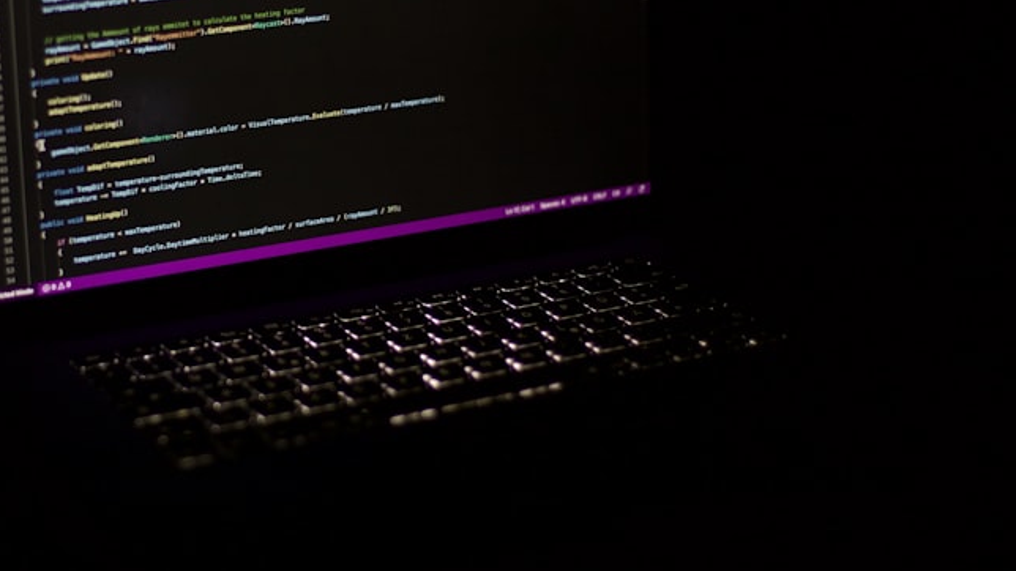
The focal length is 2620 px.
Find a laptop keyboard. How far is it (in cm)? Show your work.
Location: (410, 360)
Edges: (117, 403), (775, 332)
Apparent size = sqrt((775 - 117)**2 + (403 - 332)**2) = 662 px
Real size ~ 27.0 cm
Distance from the camera = focal length * real size / apparent size = 2620 * 27.0 / 662 = 106.9 cm
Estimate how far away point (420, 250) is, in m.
1.160
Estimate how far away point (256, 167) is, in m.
1.123
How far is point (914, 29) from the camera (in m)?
1.296
